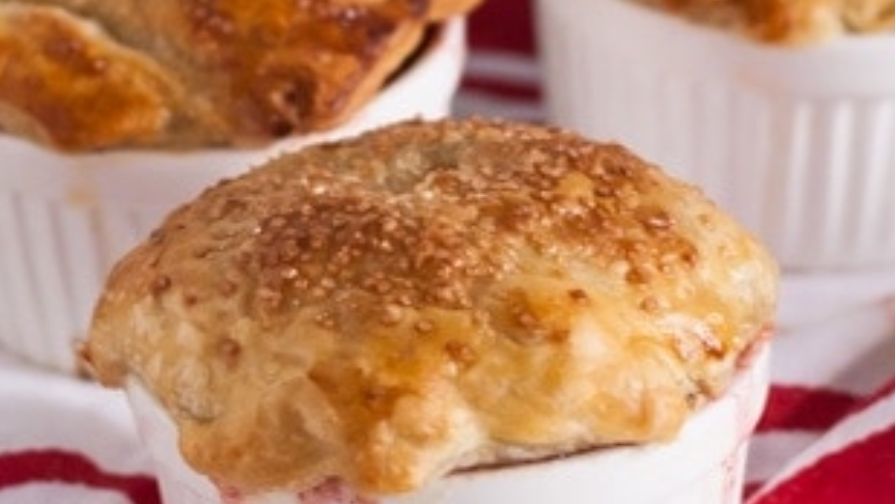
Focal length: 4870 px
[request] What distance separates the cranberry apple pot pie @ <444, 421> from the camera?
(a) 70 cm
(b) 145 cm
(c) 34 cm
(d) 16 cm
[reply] a
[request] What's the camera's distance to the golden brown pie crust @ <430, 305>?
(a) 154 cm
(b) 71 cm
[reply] b
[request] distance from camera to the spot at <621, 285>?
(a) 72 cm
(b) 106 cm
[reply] a
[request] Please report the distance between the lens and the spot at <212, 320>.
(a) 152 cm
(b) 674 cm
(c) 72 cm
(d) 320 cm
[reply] c
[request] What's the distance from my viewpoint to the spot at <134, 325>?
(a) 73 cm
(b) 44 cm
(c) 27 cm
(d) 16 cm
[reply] a
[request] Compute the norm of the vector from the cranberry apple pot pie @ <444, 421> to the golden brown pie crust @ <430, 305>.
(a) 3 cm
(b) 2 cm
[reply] b
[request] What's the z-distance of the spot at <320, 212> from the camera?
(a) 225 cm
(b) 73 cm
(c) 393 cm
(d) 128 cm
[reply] b
